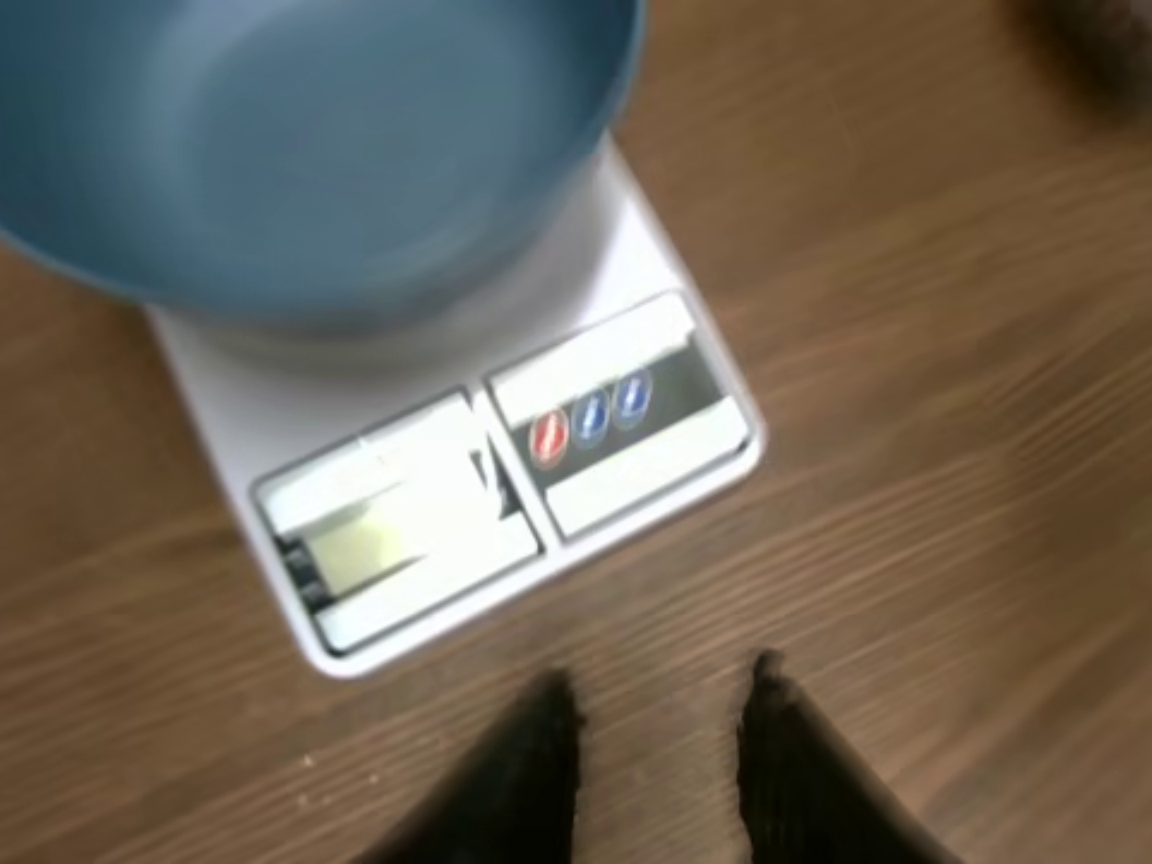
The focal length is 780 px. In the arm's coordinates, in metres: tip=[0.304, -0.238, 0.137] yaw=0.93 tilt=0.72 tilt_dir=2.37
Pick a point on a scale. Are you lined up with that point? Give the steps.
Scale: pixel (447, 452)
Going straight down, the gripper lands at: (611, 666)
Gap right in the image: about -0.052 m
Gap up in the image: about 0.062 m
Image right, in the arm's axes = (cos(yaw), sin(yaw)) = (cos(0.93), sin(0.93)) = (0.598, 0.802)
Image up, in the arm's axes = (-sin(yaw), cos(yaw)) = (-0.802, 0.598)
Move = gap right * image right + gap up * image up = -0.052 * (0.598, 0.802) + 0.062 * (-0.802, 0.598) = (-0.081, -0.005) m
Goal = tip + move = (0.304, -0.238) + (-0.081, -0.005) = (0.223, -0.243) m
Distance to move = sqrt((-0.081)^2 + (-0.005)^2) = 0.081 m
Lined up (within 0.02 m)? 0.081 >= 0.02, so no
